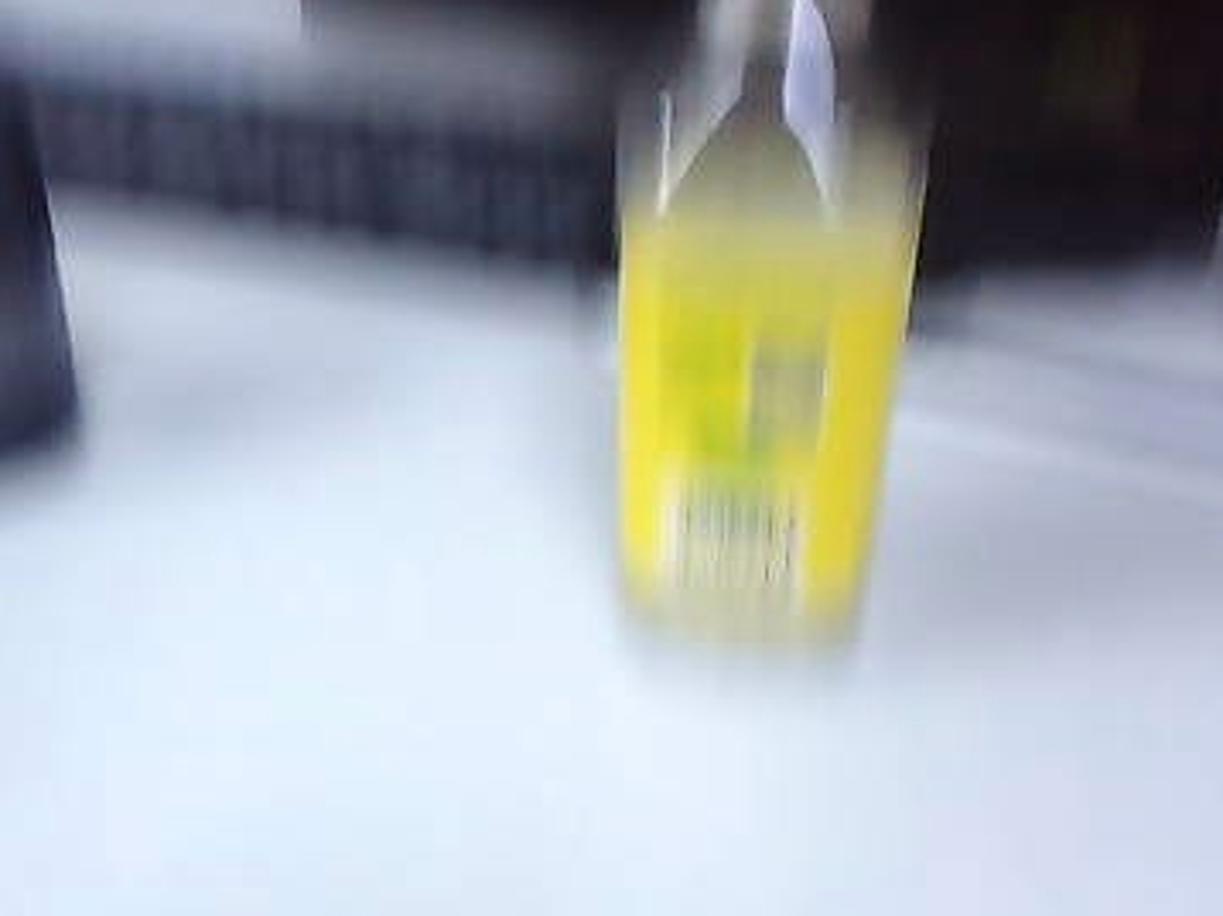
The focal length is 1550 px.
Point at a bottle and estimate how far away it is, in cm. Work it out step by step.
Position in the image: (773, 165)
Endpoints: (623, 235), (917, 235)
Size in the image = 917 − 623 = 294 px
Actual size ≈ 5.6 cm
Distance = focal length × actual size ÷ size in the image = 1550 × 5.6 ÷ 294 = 29.5 cm
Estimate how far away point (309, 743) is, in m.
0.34
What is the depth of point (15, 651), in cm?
36.7
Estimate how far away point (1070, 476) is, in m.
0.42
